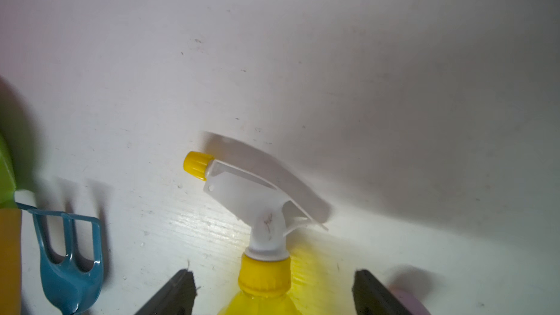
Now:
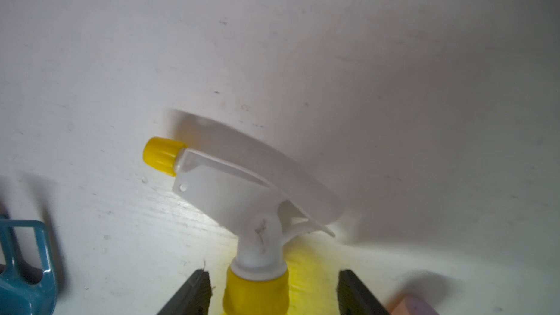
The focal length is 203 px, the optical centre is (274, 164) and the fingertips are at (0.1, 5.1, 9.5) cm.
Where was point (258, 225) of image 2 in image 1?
[266, 218]
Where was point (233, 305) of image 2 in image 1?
[245, 281]
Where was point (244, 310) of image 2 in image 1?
[254, 283]
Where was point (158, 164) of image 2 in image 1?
[193, 170]
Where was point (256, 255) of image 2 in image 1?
[264, 241]
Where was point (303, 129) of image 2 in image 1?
[301, 146]
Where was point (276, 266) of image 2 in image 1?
[280, 251]
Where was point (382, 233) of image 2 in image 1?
[368, 230]
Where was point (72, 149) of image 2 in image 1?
[127, 161]
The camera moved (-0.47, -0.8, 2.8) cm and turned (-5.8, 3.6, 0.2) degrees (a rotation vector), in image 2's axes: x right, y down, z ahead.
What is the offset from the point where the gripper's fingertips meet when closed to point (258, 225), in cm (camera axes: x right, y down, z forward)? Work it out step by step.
In image 1: (266, 218)
Lens distortion: small
With the camera's turn undone = (266, 218) rotated by (5.8, -3.6, -0.2) degrees = (254, 197)
Parallax in y = 197 − 225 = -28 px
Pixels from centre = 197 − 164 = 33 px
Depth = (focal length × move down − pixels from centre × move ahead) / parallax = (203 × (-0.8) − 33 × 2.8) / (-28) = (-162.4 − 92.4) / (-28) = -254.8 / (-28) = 9.1 cm
Right of the camera = (x − centre x) × depth / focal length = (258 − 274) × 9.1 / 203 = -0.7 cm
Down from the camera = (y − centre y) × depth / focal length = (225 − 164) × 9.1 / 203 = 2.7 cm
Offset = (right, down, depth) − fingertips = (-0.7, 2.7, 9.1) − (0.1, 5.1, 9.5) = (-0.8, -2.4, -0.4) cm
Between the fingers? no
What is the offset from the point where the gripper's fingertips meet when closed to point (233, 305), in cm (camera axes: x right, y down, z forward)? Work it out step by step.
In image 1: (245, 281)
Lens distortion: small
With the camera's turn undone = (245, 281) rotated by (5.8, -3.6, -0.2) degrees = (234, 256)
Parallax in y = 256 − 305 = -49 px
Pixels from centre = 256 − 164 = 92 px
Depth = (focal length × move down − pixels from centre × move ahead) / parallax = (203 × (-0.8) − 92 × 2.8) / (-49) = (-162.4 − 257.6) / (-49) = -420 / (-49) = 8.6 cm
Right of the camera ≈ -1.7 cm
Down from the camera ≈ 5.6 cm
Offset = (right, down, depth) − fingertips = (-1.7, 5.6, 8.6) − (0.1, 5.1, 9.5) = (-1.8, 0.5, -0.9) cm
Between the fingers? yes
